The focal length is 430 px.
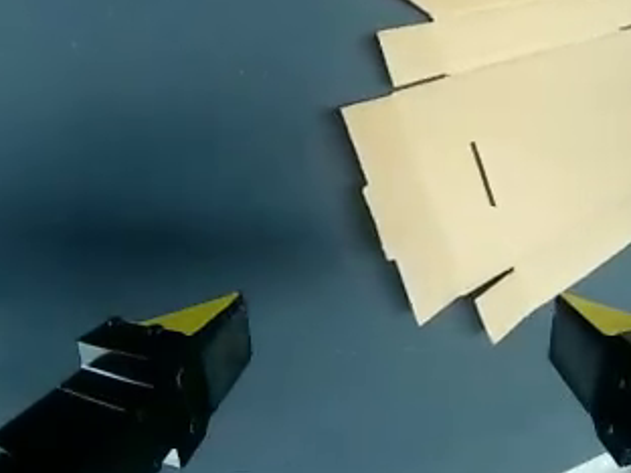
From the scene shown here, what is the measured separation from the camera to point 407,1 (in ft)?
0.81

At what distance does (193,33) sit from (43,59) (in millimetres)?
105

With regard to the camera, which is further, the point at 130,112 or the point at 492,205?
the point at 492,205

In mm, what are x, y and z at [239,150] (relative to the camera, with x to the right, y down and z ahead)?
(-45, -48, 241)

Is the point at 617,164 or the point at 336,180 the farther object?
the point at 617,164

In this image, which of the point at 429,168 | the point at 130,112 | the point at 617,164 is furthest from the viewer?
the point at 617,164

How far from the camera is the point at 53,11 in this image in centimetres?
21.3

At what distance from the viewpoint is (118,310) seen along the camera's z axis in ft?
0.78

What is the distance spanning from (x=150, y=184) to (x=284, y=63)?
0.351 ft

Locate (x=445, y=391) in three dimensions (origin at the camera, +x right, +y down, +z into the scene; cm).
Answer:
(8.5, 11.2, 27.7)

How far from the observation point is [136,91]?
22.8cm

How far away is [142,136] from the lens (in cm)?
23.2

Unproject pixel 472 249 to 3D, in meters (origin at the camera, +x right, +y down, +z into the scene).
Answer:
(0.102, 0.011, 0.268)

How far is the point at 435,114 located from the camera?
0.26 metres

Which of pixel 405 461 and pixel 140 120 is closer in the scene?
pixel 140 120

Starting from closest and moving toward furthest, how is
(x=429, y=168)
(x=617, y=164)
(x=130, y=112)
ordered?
(x=130, y=112) < (x=429, y=168) < (x=617, y=164)

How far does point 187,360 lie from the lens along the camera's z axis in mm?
84

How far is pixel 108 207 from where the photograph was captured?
0.23m

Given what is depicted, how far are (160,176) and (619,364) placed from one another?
0.23 meters

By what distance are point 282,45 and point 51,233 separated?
0.18 m

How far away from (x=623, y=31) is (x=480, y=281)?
0.27m

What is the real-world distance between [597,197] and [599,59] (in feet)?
0.39

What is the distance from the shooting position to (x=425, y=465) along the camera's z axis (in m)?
0.28
